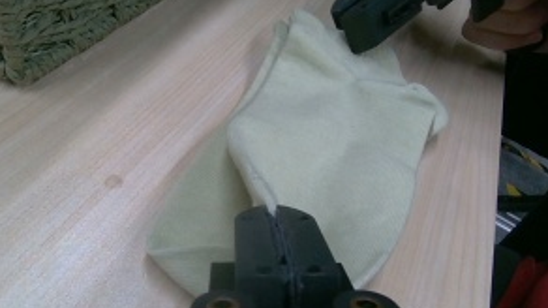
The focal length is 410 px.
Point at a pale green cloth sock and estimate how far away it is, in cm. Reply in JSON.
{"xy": [314, 151], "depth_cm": 17.7}
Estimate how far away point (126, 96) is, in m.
0.167
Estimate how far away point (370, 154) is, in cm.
18.2
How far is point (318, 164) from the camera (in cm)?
17.3
